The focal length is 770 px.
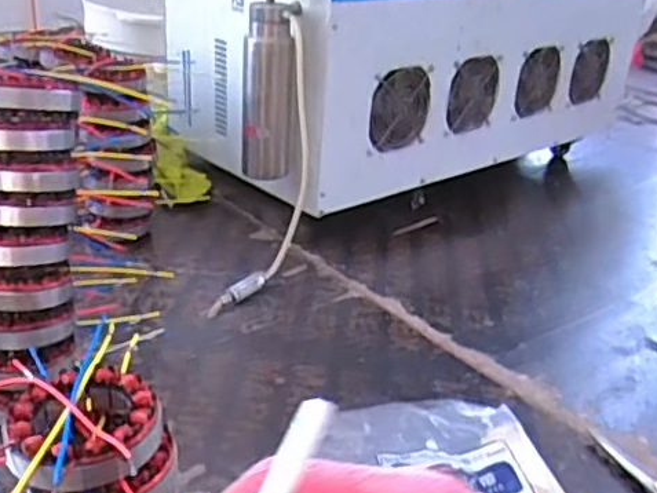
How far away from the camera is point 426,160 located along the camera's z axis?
1.115 metres

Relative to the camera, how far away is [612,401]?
767 millimetres

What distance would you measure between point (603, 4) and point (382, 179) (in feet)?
1.710

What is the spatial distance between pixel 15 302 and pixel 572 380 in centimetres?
53.7

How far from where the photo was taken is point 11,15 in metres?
1.485

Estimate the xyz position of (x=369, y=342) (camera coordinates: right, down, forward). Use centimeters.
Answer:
(4.4, 10.1, 82.2)

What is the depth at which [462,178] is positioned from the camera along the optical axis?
3.952 ft

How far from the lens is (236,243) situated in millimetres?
1003

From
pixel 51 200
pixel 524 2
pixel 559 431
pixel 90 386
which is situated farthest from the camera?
pixel 524 2

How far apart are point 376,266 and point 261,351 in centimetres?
24.1

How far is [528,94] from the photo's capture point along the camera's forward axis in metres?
1.228

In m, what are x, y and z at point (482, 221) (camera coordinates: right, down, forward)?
(0.234, -0.039, 1.175)

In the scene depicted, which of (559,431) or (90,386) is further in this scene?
(559,431)

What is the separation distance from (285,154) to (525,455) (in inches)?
19.22

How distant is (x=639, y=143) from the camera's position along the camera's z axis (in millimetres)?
1601

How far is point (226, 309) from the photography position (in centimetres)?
86.2

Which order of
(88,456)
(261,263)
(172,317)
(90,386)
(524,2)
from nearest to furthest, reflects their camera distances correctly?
(88,456) → (90,386) → (172,317) → (261,263) → (524,2)

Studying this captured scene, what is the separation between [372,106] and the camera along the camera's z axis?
0.999 metres

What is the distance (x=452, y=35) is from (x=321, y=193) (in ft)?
0.950

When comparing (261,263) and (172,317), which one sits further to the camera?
(261,263)

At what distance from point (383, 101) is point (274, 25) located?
0.184 m

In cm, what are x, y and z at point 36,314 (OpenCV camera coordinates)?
(-24.6, 5.7, 64.9)
